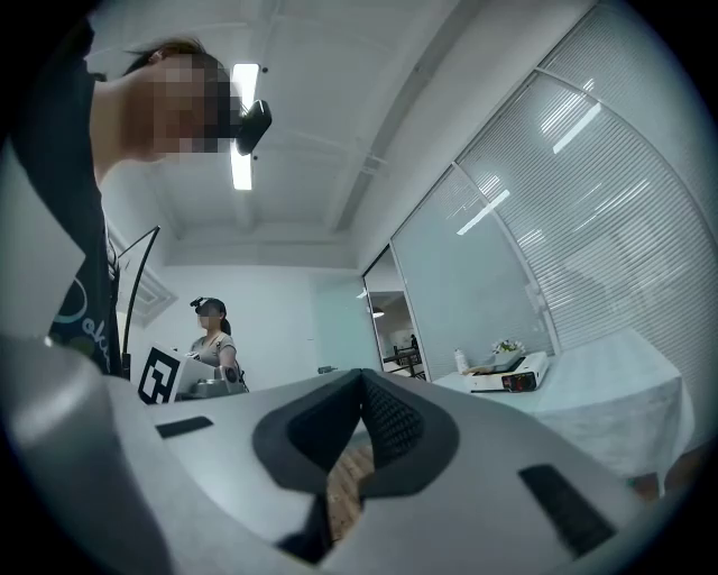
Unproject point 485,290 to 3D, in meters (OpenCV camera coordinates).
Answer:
(0.859, 0.026, 1.030)

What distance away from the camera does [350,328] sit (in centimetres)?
241.2

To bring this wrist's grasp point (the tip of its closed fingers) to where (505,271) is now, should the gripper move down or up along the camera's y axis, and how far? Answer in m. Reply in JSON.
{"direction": "up", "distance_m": 0.152}

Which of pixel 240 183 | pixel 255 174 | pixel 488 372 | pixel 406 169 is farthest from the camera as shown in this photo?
pixel 255 174

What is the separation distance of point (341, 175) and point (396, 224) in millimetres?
1188

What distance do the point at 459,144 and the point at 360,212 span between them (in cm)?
198.4

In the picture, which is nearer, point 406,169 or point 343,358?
point 406,169

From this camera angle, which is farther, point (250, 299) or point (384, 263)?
point (384, 263)

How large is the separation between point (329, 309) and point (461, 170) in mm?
2259

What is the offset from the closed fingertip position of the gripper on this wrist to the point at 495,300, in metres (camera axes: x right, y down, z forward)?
(0.901, 0.040, 0.857)

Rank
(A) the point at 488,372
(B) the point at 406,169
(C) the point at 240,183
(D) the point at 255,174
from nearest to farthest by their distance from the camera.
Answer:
1. (A) the point at 488,372
2. (C) the point at 240,183
3. (B) the point at 406,169
4. (D) the point at 255,174

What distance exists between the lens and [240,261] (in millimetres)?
2330

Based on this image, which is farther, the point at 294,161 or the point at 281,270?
the point at 281,270

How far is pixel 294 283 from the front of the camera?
245.8cm

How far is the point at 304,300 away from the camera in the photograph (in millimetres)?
2391

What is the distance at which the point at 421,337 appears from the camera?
159.0 centimetres

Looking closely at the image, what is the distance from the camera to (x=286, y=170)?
2.005 m

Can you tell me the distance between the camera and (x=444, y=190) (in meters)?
1.306

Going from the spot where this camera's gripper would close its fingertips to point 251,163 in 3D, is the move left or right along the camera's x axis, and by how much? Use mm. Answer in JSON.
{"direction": "left", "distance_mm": 1067}

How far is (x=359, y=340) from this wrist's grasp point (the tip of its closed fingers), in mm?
2378

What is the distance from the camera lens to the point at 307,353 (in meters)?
2.085

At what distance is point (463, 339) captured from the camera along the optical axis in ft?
3.832

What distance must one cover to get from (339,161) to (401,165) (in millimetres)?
894

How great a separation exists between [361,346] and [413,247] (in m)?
1.516

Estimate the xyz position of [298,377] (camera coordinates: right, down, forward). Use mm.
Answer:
(-788, 1148, 1912)

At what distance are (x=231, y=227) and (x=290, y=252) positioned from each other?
1212mm

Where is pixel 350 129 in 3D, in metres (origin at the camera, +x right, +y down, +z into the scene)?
(-0.142, -2.007, 1.713)
